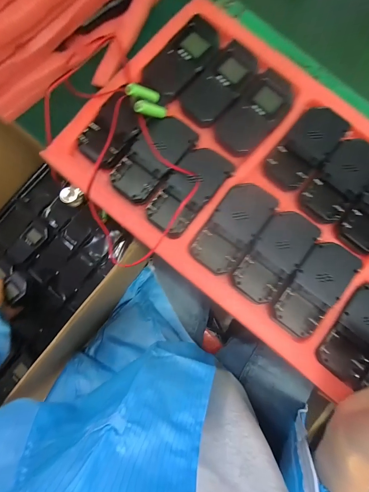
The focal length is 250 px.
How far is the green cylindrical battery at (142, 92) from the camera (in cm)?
28.2
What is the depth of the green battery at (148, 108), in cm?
28.6
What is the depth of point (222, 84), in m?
0.311
